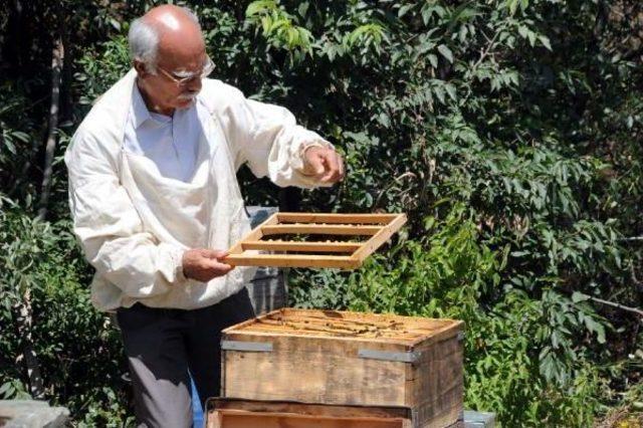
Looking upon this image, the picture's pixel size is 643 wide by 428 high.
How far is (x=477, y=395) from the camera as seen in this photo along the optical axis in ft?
28.5

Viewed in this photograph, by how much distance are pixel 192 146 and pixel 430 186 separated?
366 centimetres

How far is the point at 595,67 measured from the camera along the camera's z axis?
35.4 ft

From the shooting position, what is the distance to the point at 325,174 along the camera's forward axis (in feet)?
20.6

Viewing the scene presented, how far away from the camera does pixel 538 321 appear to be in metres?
9.37

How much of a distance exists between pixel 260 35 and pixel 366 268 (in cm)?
117

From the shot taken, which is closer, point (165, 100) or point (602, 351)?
point (165, 100)

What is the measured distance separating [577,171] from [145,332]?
3985 millimetres

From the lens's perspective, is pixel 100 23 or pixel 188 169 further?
pixel 100 23

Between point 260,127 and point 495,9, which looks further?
point 495,9

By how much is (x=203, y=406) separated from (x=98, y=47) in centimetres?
389

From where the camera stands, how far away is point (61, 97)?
10047 millimetres

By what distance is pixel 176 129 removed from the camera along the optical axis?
20.4 ft

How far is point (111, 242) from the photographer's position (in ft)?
19.4

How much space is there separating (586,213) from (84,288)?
2718 mm

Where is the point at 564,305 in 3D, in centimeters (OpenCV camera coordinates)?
(111, 42, 945)

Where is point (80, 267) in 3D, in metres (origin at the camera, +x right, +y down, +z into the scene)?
(-1.12, 0.25, 9.59)

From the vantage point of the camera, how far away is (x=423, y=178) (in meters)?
9.90

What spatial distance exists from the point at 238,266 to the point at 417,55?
3.72 m

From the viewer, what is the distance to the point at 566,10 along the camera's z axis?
1029cm

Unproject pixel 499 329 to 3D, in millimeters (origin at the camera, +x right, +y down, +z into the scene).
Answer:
(789, 509, 9103)
